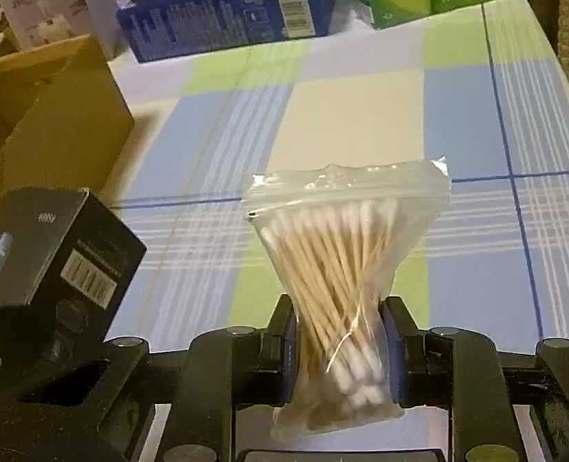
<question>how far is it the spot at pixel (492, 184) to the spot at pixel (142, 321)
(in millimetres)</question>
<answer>311 mm.</answer>
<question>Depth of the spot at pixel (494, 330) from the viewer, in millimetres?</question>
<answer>326 mm.</answer>
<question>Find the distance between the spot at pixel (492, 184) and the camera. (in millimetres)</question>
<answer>407 mm.</answer>
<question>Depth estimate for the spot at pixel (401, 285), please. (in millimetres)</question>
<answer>370 mm.</answer>
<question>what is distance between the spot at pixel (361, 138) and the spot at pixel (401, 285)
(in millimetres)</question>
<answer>172 mm.</answer>
